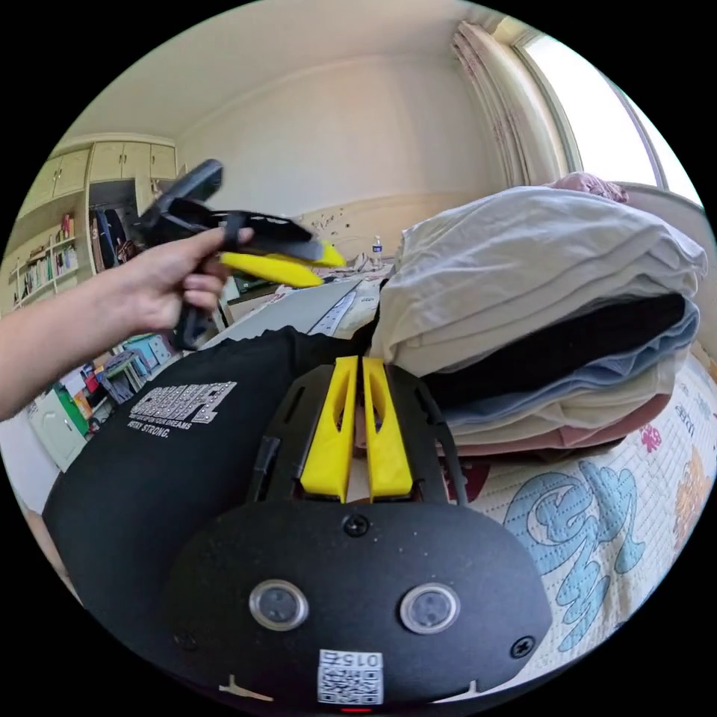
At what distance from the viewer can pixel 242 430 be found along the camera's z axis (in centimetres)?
22.1

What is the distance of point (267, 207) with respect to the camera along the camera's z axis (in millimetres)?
1569

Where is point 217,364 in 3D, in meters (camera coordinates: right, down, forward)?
(-0.334, -0.003, 0.427)

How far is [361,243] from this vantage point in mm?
1664

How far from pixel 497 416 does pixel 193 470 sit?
29.4cm

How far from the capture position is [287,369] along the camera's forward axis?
33.5 cm

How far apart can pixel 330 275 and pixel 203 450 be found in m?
1.39

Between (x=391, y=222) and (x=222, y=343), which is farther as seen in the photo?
(x=391, y=222)

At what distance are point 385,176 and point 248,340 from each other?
6.093ft

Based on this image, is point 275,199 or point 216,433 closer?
point 216,433

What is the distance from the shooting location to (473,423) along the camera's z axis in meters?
0.12

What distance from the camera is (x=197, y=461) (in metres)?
0.19

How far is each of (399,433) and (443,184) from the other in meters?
2.17

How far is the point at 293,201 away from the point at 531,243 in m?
2.18

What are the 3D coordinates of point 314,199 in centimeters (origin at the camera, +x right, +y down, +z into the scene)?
(-41.5, -149.6, 153.1)

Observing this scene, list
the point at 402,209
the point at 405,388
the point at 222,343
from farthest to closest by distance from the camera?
the point at 402,209 → the point at 222,343 → the point at 405,388

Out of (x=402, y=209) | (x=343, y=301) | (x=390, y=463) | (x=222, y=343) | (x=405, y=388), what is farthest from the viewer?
(x=402, y=209)

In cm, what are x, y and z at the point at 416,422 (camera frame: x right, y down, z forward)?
(2.2, 2.2, 7.9)

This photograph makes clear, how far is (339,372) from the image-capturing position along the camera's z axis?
0.11 m

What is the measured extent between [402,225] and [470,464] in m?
1.94

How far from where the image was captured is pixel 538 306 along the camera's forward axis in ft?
0.28

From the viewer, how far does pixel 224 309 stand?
5.383 feet

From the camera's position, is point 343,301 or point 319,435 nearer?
point 319,435
